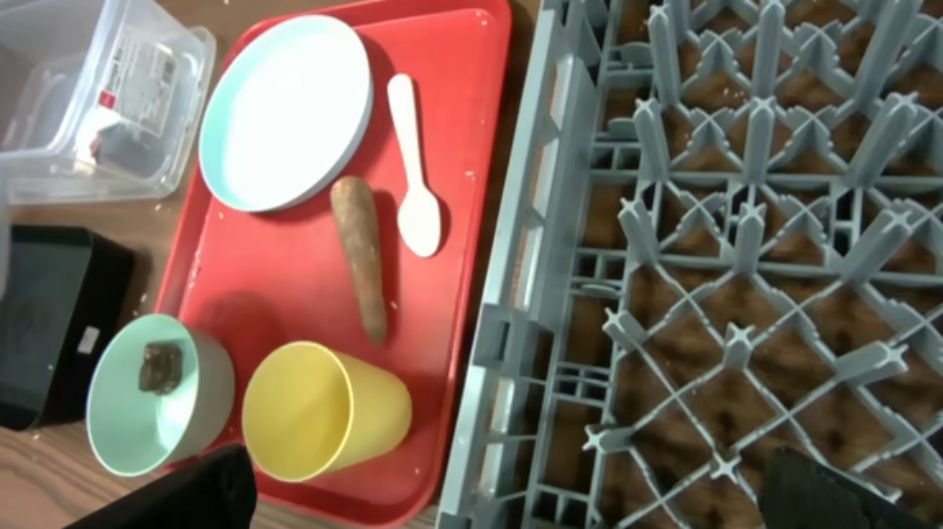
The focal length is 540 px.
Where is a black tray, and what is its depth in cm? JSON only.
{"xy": [43, 304], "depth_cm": 54.2}
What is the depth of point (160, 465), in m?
0.392
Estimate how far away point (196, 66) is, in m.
0.530
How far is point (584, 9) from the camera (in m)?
0.322
